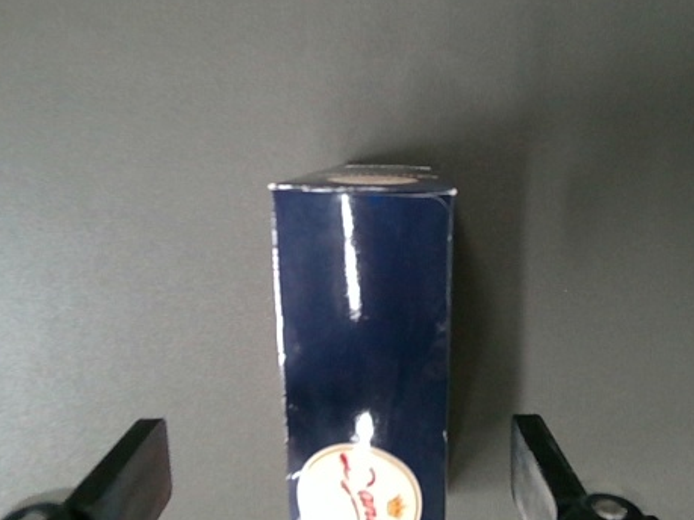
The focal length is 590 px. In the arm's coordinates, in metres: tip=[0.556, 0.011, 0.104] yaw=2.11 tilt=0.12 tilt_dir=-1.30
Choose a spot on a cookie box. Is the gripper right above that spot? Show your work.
Cookie box: pixel (369, 374)
Where the gripper would land: (334, 416)
Error right in the image: about 0.014 m
Error up in the image: about 0.024 m
Image right, in the arm's axes = (cos(yaw), sin(yaw)) = (cos(2.11), sin(2.11)) = (-0.513, 0.858)
Image up, in the arm's axes = (-sin(yaw), cos(yaw)) = (-0.858, -0.513)
Move = error right * image right + error up * image up = 0.014 * (-0.513, 0.858) + 0.024 * (-0.858, -0.513) = (-0.028, 0.000) m
Goal = tip + move = (0.556, 0.011) + (-0.028, 0.000) = (0.528, 0.011) m
Length of the move = sqrt((-0.028)^2 + 0.000^2) = 0.028 m
Lined up (within 0.02 m)? 0.028 >= 0.02, so no
